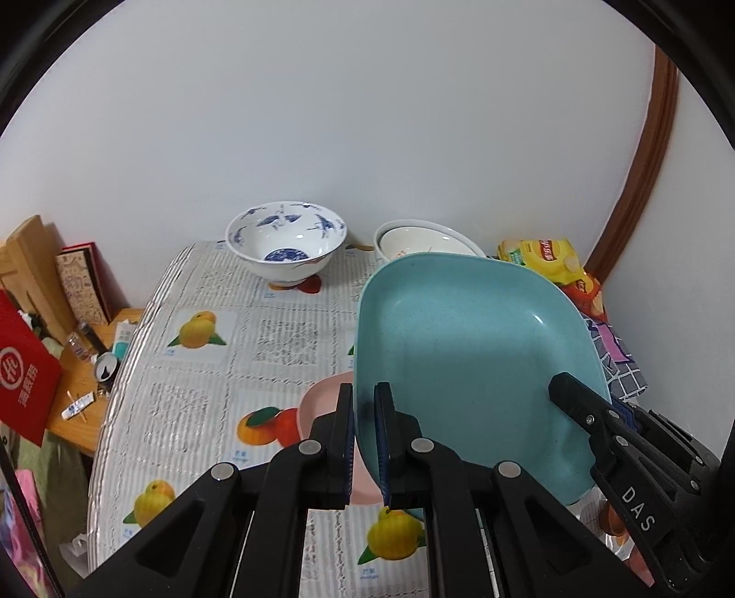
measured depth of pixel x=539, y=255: 18.2 in
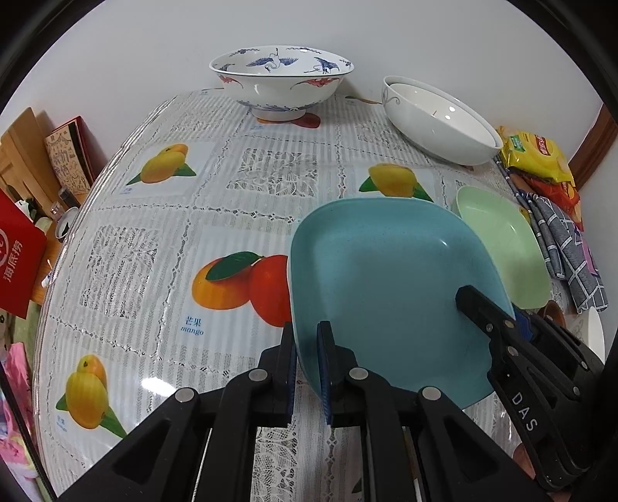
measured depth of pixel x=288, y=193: 7.9 in
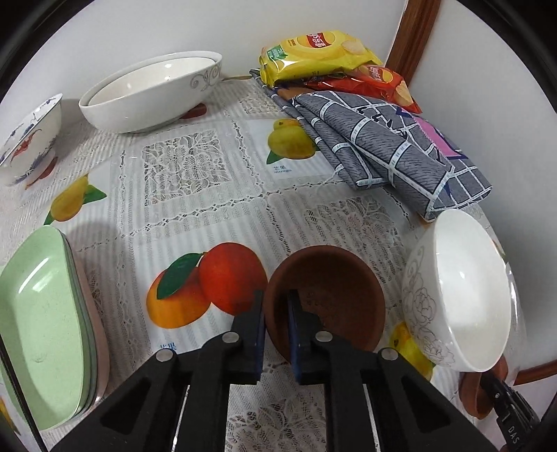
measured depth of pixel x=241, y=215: 6.3 in
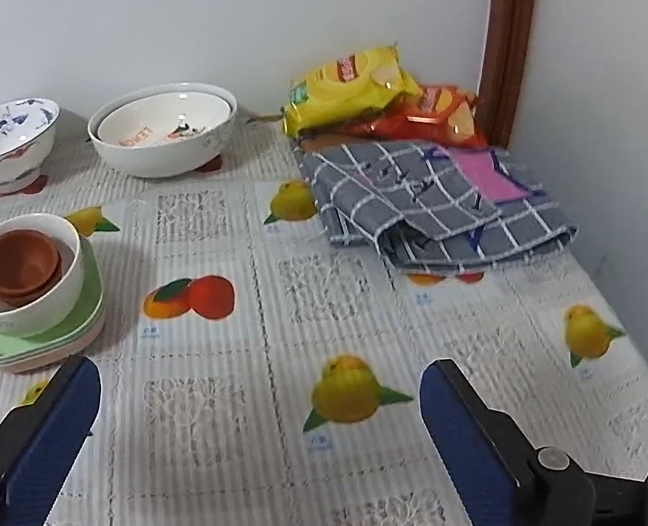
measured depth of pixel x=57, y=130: 23.5 in
